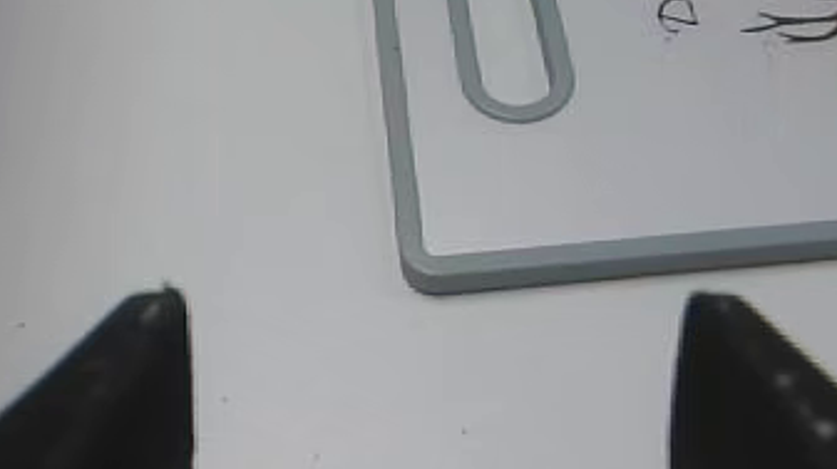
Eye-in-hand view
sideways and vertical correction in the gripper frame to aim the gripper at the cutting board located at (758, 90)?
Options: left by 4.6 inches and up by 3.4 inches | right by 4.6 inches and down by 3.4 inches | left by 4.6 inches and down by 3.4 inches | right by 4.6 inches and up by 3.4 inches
right by 4.6 inches and down by 3.4 inches
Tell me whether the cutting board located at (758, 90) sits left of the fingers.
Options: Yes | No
No
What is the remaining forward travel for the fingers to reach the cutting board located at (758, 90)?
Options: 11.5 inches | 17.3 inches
11.5 inches
